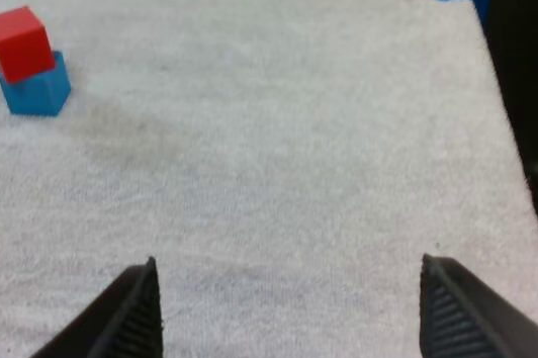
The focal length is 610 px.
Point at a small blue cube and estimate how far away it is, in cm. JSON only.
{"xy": [40, 95], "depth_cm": 50.3}
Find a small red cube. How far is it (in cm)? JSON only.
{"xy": [13, 32], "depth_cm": 47.2}
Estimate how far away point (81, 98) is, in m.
0.534
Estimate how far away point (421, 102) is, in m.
0.530
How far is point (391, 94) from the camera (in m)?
0.538
